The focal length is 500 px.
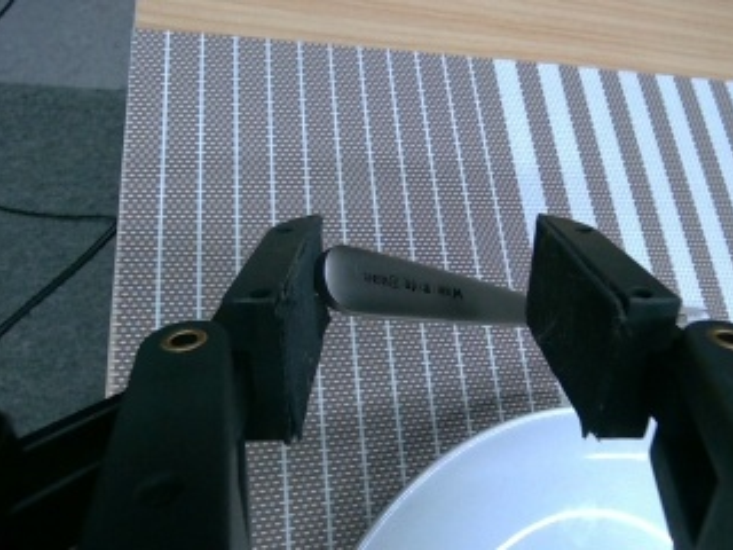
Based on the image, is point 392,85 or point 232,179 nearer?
point 232,179

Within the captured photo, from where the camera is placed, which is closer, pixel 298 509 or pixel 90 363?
pixel 298 509

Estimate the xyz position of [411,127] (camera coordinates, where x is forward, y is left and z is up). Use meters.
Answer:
(0.206, -0.019, 0.062)

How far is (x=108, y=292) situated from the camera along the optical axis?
2.624 feet

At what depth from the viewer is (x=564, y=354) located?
0.094 m

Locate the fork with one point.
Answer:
[424,296]

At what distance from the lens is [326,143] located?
0.647 feet

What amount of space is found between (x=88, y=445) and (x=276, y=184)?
0.131 metres

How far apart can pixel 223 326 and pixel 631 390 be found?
66 millimetres

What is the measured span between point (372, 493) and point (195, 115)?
150 mm

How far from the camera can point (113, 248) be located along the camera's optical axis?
82.2 centimetres

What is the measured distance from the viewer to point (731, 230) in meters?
0.222

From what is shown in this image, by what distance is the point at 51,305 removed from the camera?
2.564ft

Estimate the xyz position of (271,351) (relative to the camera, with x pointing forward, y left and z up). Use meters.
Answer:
(0.080, 0.015, -0.012)

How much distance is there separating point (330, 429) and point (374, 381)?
0.022 metres

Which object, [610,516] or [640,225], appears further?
[640,225]

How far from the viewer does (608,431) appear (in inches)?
3.21

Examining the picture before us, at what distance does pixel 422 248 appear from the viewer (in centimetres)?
19.0
